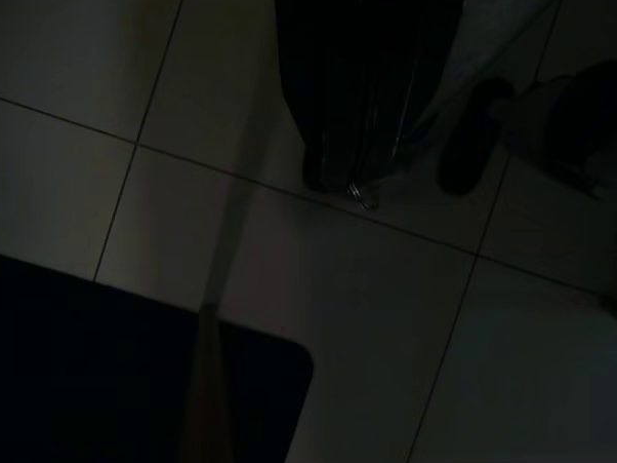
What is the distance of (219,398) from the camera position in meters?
0.435

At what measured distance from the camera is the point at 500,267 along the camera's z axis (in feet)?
2.279

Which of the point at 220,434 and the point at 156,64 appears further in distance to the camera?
the point at 156,64

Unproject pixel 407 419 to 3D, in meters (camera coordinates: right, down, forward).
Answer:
(0.178, 0.338, 0.726)

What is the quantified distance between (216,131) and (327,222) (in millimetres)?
235

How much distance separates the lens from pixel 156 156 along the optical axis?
2.209 feet

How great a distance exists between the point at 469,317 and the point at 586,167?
16.01 inches

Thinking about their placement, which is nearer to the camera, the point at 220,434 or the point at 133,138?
the point at 220,434

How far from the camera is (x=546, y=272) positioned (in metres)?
0.696

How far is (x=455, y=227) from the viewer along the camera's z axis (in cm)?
68.7

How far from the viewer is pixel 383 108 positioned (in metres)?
0.073

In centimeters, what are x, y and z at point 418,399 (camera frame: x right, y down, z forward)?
(19.7, 30.1, 72.2)

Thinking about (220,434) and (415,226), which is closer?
(220,434)

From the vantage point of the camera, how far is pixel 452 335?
0.707 metres

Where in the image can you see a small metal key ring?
(365, 197)

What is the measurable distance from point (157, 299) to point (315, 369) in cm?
29.5

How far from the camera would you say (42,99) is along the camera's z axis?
2.181 feet
